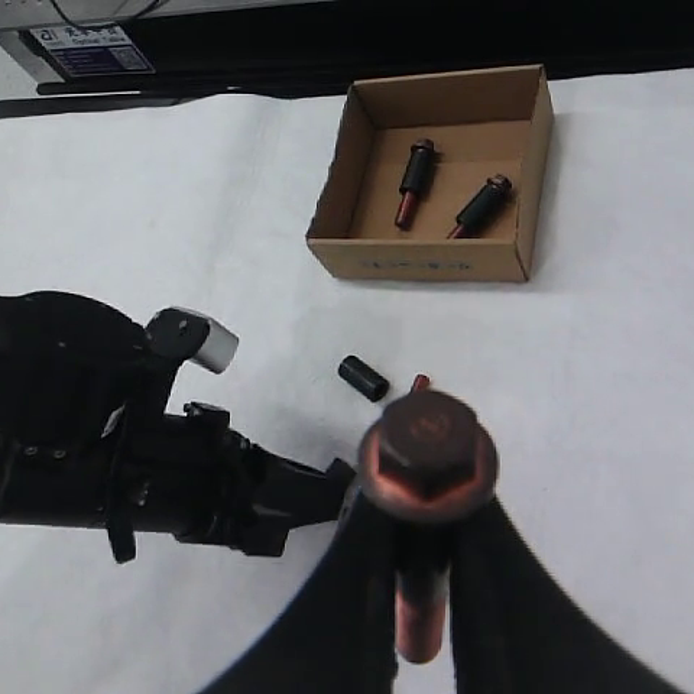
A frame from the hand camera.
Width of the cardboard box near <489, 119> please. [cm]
I'd say 16.1 cm.

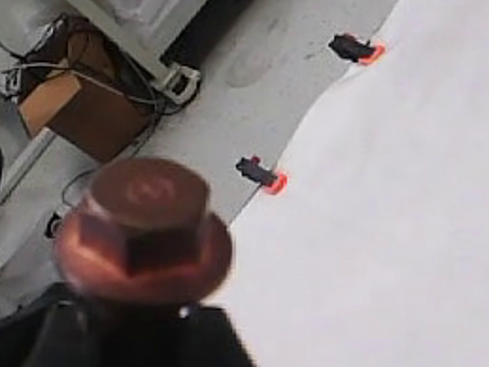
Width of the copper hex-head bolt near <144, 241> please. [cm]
I'd say 1.8 cm.

